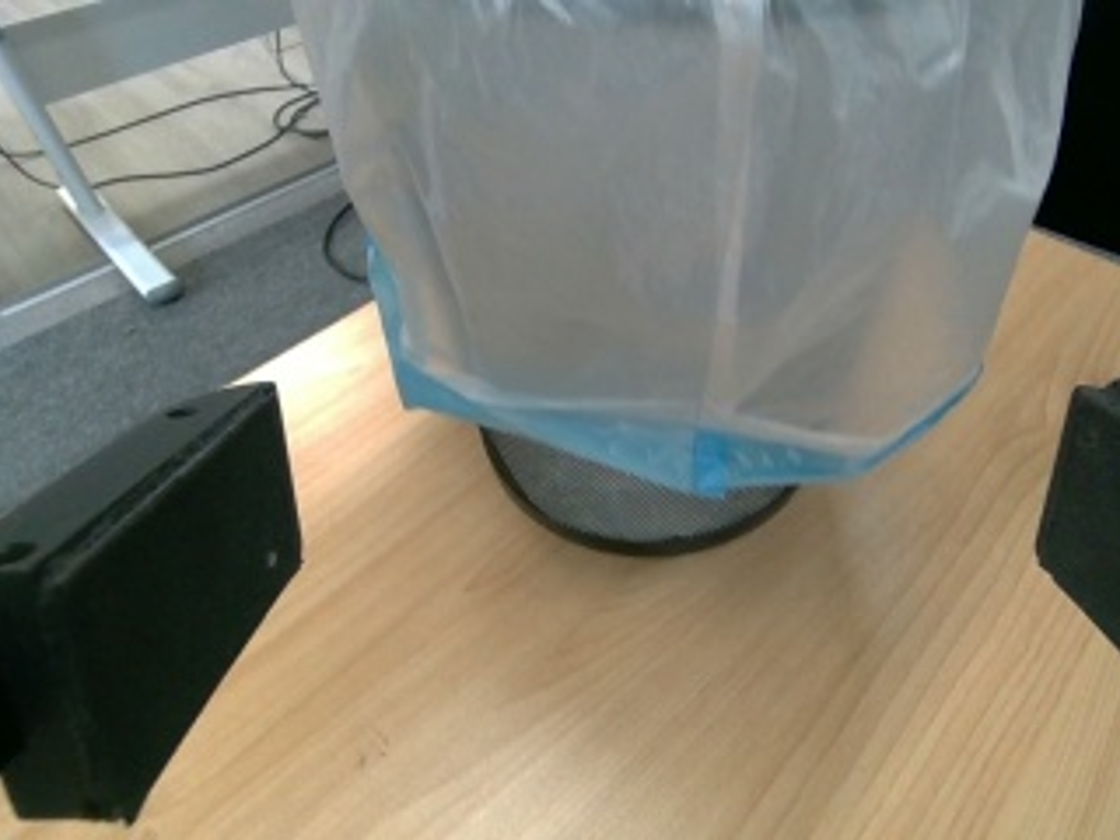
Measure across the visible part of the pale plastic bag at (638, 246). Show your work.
Physical size ≈ 19.1 cm
Edges: (376, 246), (1016, 246)
Size in pixels = 1016 - 376 = 640 px
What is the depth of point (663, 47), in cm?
16.3
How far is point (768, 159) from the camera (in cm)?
17.9
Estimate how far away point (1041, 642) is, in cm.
34.9
